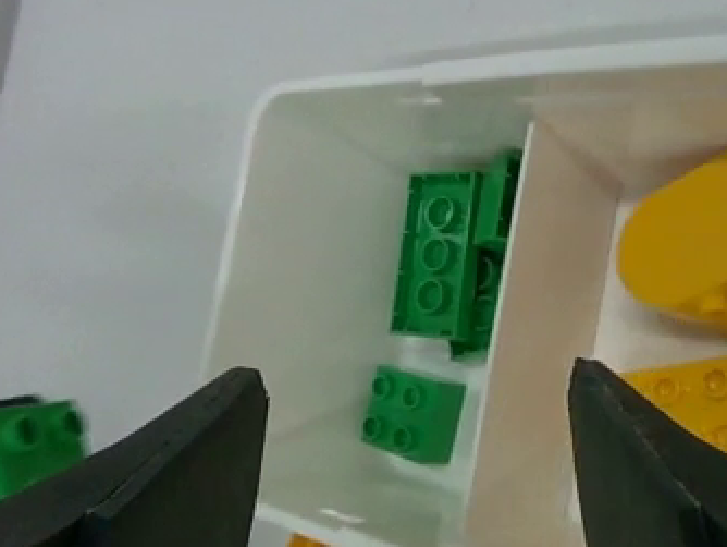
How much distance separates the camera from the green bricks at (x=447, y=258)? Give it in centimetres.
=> approximately 31.7 cm
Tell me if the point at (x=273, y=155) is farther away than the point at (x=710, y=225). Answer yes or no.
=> yes
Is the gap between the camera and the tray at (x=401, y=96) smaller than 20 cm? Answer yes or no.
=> no
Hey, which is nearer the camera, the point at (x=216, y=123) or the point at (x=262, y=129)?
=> the point at (x=262, y=129)
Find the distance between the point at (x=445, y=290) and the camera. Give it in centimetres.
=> approximately 31.7 cm
